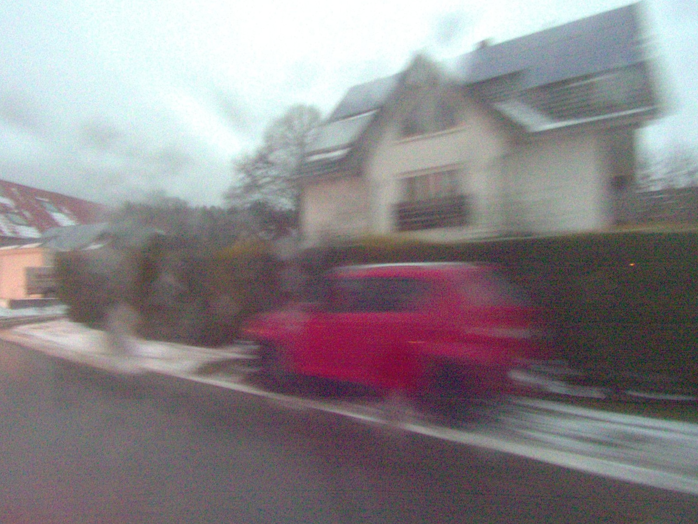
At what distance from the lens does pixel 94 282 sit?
38.5 feet

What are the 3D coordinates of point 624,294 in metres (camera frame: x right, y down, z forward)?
(3.07, 0.35, 5.32)

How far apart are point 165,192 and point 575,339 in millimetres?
25708

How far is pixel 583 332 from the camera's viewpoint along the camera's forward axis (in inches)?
218

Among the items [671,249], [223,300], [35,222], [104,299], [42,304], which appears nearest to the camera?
[671,249]

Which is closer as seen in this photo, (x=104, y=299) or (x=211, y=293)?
(x=211, y=293)

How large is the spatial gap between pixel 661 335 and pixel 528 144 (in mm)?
2593

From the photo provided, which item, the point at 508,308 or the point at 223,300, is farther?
the point at 223,300

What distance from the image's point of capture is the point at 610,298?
5371 millimetres

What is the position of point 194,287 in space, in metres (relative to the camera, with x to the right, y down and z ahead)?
(-3.25, 0.52, 9.41)

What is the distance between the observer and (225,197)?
103 feet

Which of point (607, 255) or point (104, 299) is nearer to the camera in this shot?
point (607, 255)

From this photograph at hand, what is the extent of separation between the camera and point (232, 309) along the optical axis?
8.75 metres

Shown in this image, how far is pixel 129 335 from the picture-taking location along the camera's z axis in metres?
11.0

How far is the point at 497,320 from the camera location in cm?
438

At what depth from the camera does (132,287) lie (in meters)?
10.7

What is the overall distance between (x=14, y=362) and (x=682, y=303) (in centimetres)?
2560

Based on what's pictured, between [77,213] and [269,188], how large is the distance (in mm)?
20996

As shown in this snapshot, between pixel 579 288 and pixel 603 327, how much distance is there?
490 millimetres

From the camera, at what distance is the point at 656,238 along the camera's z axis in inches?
208

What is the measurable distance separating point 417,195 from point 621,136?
9818mm

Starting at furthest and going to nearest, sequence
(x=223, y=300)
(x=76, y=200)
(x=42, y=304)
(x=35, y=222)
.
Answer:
1. (x=76, y=200)
2. (x=35, y=222)
3. (x=42, y=304)
4. (x=223, y=300)

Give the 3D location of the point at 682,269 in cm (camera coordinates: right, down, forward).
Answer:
(360, 8, 520)
